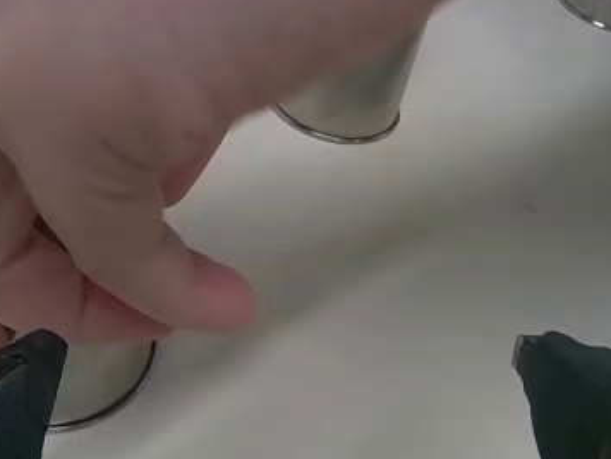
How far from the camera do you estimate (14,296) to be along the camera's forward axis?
12.0 cm

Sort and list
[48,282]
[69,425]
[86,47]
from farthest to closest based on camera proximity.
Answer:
[69,425], [48,282], [86,47]

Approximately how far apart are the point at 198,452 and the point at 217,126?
0.124 metres

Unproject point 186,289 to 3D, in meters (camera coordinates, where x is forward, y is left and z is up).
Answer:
(0.125, 0.022, -0.011)

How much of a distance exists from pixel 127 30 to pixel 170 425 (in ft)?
0.455

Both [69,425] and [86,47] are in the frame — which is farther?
[69,425]

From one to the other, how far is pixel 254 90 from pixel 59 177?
30 millimetres

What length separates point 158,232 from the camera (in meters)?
0.115

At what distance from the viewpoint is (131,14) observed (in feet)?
0.266

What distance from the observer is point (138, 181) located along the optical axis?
0.098 metres

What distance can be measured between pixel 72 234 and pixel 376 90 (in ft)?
0.680

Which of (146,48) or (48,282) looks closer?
(146,48)

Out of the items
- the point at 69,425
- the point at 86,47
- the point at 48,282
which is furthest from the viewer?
the point at 69,425

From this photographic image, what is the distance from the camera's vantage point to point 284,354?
217 mm

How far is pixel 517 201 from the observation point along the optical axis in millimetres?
300

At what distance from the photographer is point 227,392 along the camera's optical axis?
0.671 feet

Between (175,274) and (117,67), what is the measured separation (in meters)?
0.049

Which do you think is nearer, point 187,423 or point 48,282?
point 48,282

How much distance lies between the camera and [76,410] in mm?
184

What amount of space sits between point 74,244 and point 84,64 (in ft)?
0.119

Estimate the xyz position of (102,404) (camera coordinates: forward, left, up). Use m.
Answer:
(0.189, 0.059, -0.051)

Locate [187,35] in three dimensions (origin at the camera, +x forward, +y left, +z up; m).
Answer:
(0.083, 0.014, 0.023)

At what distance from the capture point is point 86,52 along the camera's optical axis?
0.081 metres
